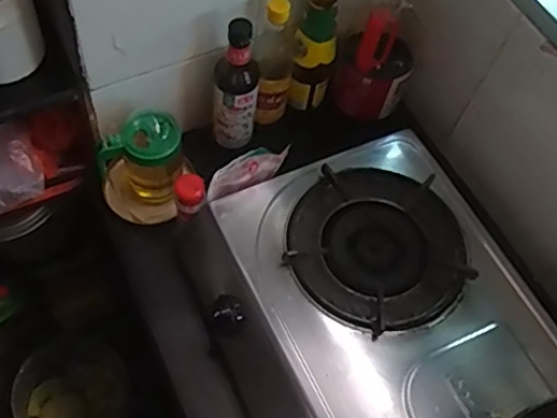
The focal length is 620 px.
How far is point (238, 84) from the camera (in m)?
0.872
